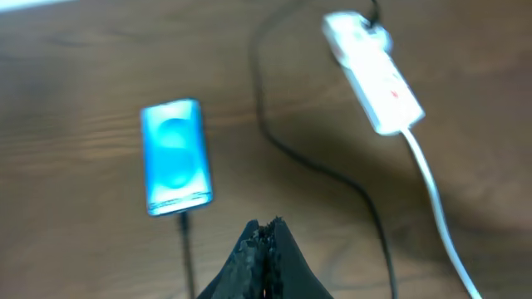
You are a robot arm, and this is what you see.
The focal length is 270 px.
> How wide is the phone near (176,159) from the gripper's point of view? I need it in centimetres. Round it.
That'd be about 8 cm.
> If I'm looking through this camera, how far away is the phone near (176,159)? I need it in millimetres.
Its depth is about 346 mm.
